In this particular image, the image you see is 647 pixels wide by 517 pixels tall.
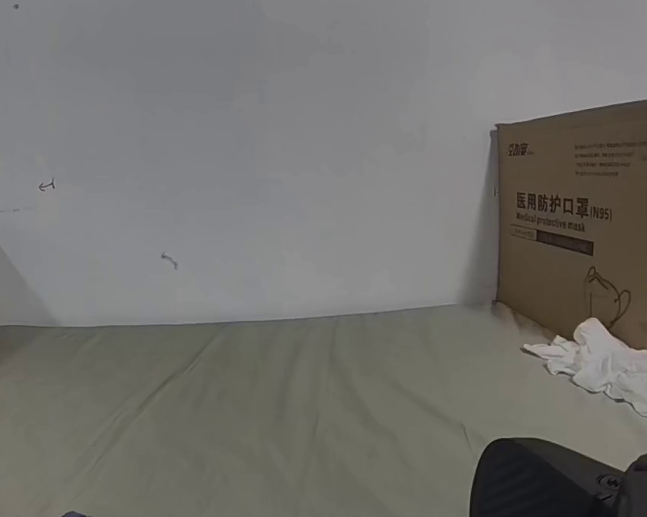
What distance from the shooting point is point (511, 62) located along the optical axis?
1161mm

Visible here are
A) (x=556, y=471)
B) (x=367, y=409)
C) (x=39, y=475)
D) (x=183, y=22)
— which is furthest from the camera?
(x=183, y=22)

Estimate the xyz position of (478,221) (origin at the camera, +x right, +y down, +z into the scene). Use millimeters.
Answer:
(447, -100, 1227)

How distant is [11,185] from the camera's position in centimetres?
98.8

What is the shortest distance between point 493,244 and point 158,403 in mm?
999

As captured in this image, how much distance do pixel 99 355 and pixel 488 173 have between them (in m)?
1.123

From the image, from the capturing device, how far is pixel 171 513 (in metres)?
0.424

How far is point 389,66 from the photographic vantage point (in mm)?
1108

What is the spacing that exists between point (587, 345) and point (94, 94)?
1285 mm

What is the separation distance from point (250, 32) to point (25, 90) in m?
0.647

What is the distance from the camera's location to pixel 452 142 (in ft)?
3.852

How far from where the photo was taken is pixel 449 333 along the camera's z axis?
1.000 metres

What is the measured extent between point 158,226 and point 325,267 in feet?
1.501

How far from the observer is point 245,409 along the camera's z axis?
26.64 inches

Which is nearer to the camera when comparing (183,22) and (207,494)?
(207,494)

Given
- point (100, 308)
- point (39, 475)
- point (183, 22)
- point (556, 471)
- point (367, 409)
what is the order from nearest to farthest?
point (556, 471) → point (39, 475) → point (367, 409) → point (183, 22) → point (100, 308)

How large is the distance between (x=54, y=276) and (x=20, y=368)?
36.0cm

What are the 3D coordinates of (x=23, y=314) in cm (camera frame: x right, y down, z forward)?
(-84.8, 17.8, 105.2)

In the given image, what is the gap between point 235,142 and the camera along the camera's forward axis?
108.0 centimetres

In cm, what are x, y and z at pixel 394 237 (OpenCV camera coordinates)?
(19.4, -5.5, 119.3)

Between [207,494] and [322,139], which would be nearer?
[207,494]

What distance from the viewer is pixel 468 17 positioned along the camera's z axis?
43.92 inches
